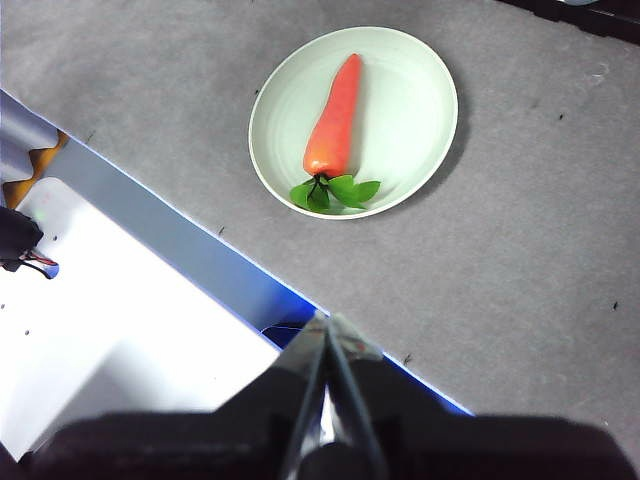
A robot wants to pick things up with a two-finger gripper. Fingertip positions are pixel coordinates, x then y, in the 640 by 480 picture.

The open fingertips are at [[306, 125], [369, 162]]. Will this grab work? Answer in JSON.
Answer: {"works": true}

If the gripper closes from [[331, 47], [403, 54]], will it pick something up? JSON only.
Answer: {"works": false, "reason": "too_narrow"}

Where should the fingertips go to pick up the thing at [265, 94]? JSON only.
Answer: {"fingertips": [[317, 103], [369, 140]]}

